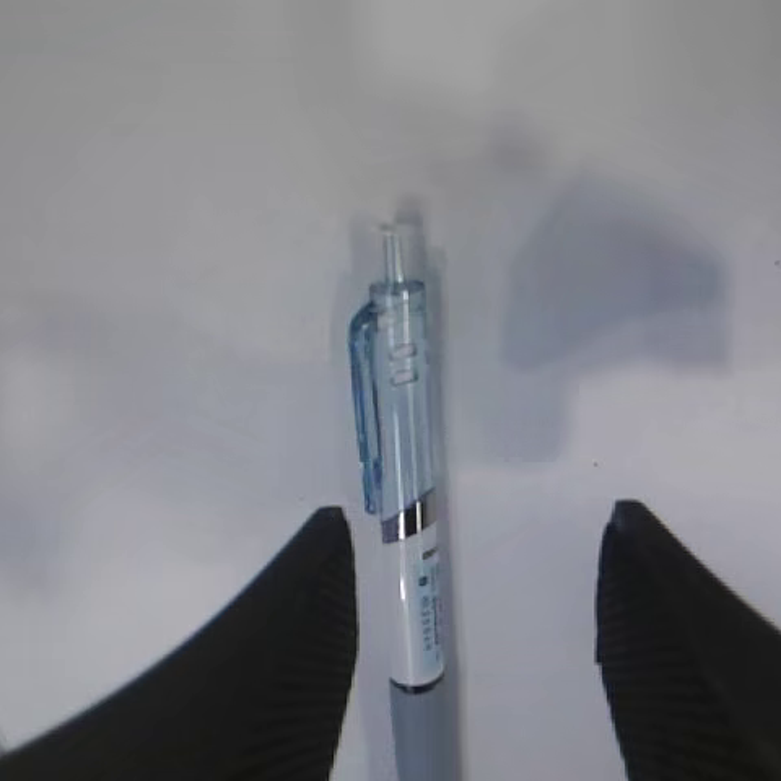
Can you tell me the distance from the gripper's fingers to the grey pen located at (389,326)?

1.9 inches

